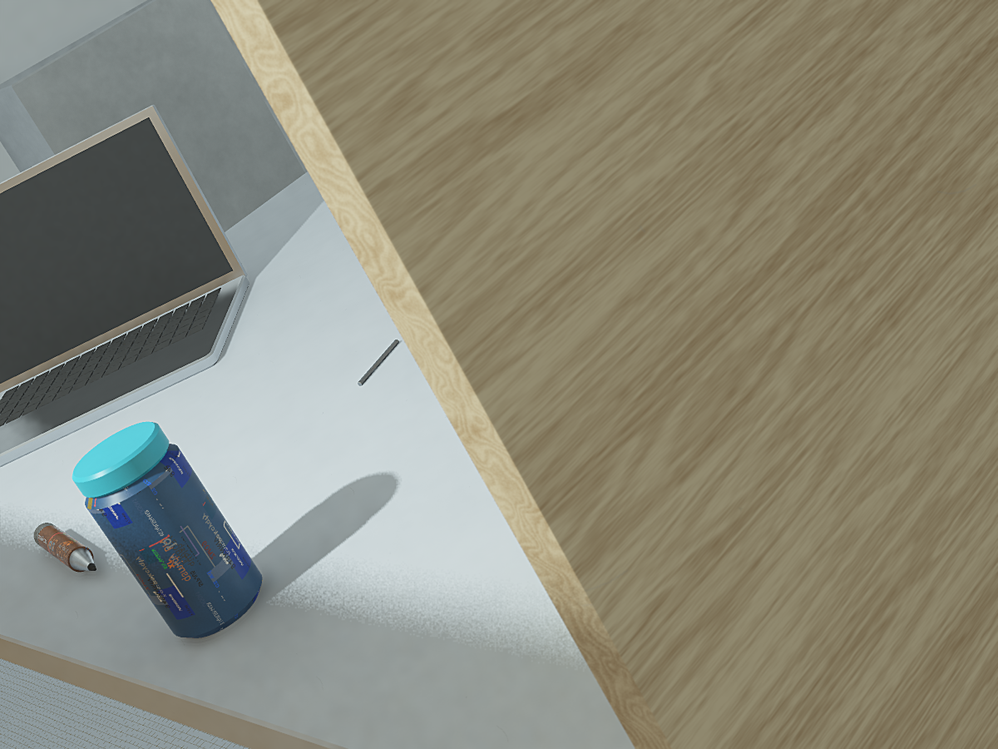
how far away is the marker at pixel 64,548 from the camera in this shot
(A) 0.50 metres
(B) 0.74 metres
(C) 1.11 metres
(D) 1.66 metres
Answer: (C)
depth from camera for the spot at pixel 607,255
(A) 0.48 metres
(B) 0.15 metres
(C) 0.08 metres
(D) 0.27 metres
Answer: (A)
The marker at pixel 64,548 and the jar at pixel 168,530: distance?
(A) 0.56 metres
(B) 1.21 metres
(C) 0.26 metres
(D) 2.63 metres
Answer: (C)
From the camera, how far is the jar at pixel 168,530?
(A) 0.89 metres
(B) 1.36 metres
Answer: (A)
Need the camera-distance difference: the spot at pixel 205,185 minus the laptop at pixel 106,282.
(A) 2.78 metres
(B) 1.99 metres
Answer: (B)
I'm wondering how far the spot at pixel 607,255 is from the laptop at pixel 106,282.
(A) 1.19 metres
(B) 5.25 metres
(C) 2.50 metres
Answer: (A)
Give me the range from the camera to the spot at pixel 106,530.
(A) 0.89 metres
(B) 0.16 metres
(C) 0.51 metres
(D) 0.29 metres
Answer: (A)
